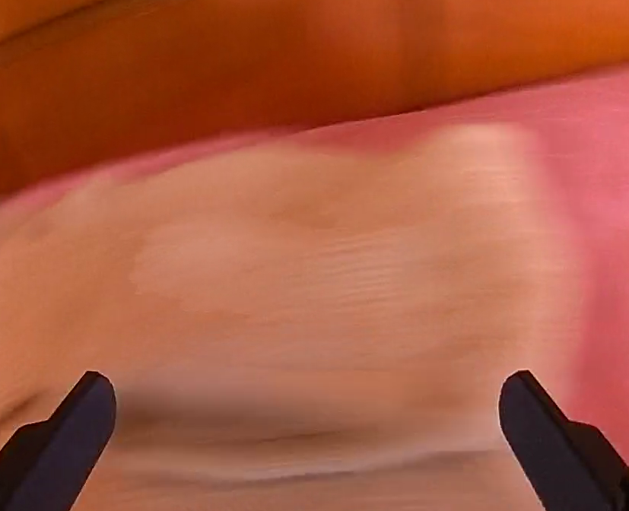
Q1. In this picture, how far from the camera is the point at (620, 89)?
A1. Approx. 35.2 centimetres.

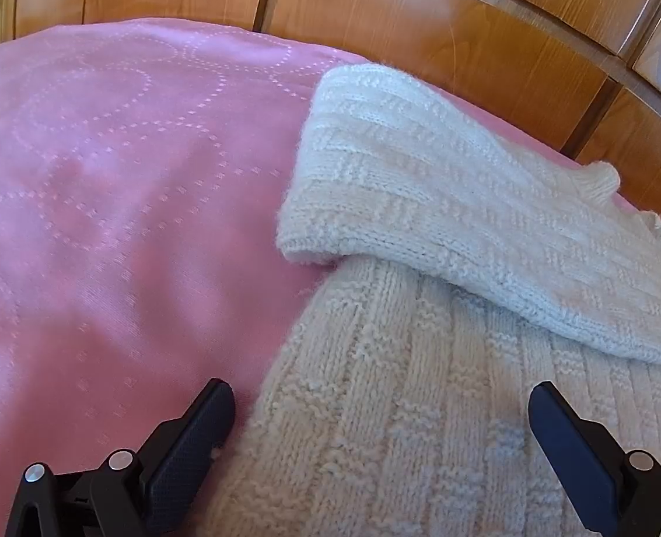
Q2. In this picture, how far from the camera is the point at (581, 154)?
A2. Approx. 31.9 centimetres.

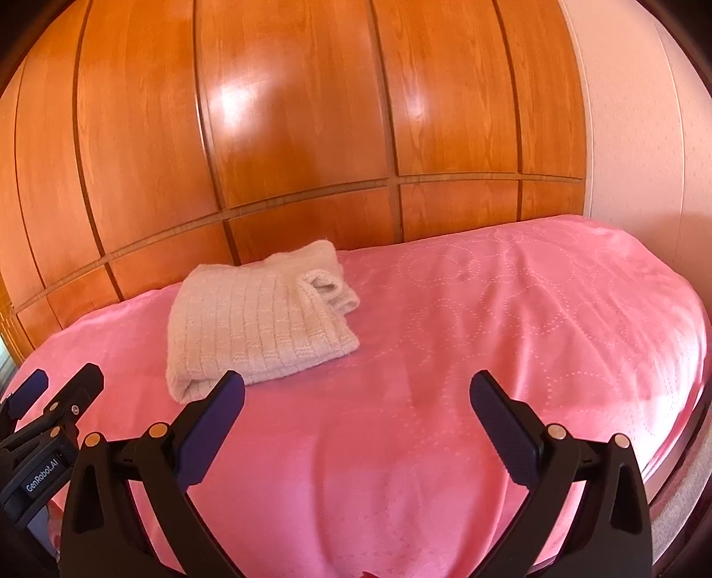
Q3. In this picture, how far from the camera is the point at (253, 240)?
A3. Approx. 58.3 centimetres.

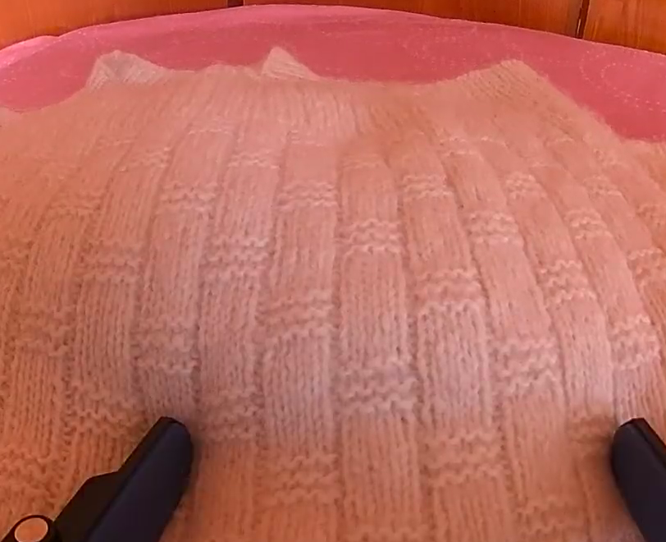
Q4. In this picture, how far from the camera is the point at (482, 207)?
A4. Approx. 13.9 centimetres.

